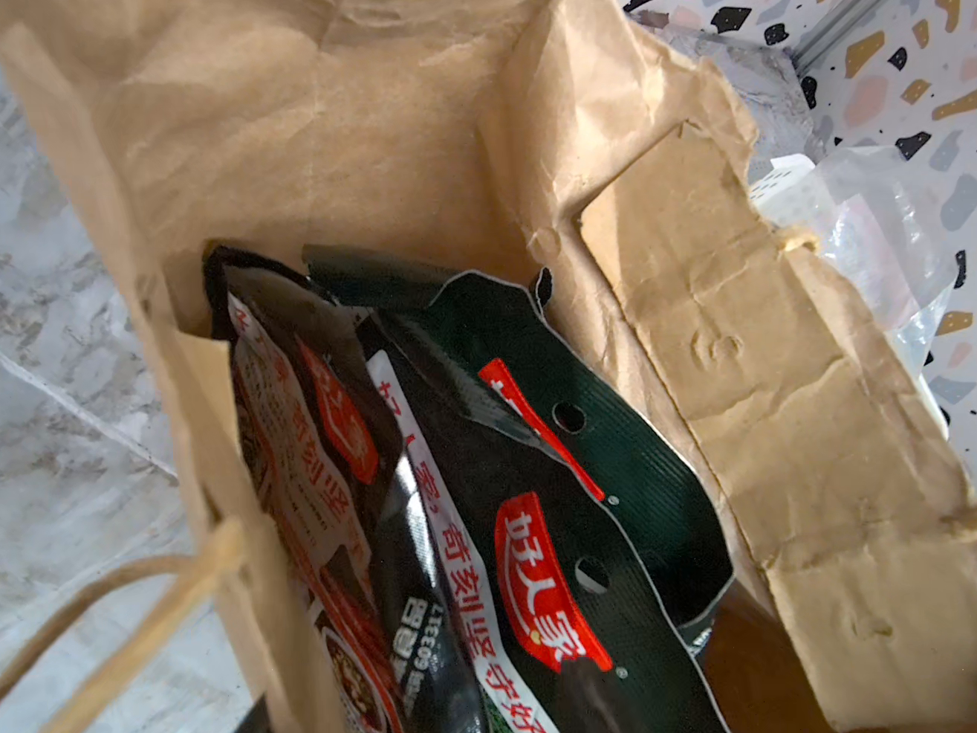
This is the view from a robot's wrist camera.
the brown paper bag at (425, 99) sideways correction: left by 0.6 centimeters
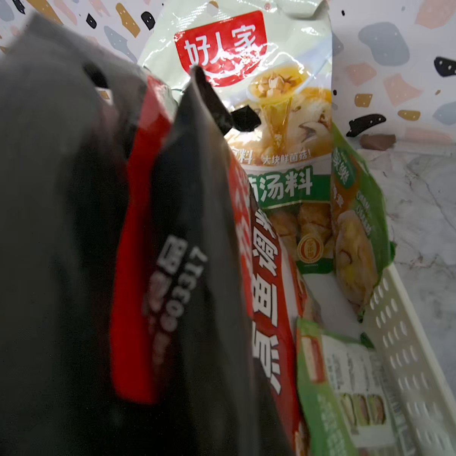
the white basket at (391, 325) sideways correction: right by 11.2 centimeters
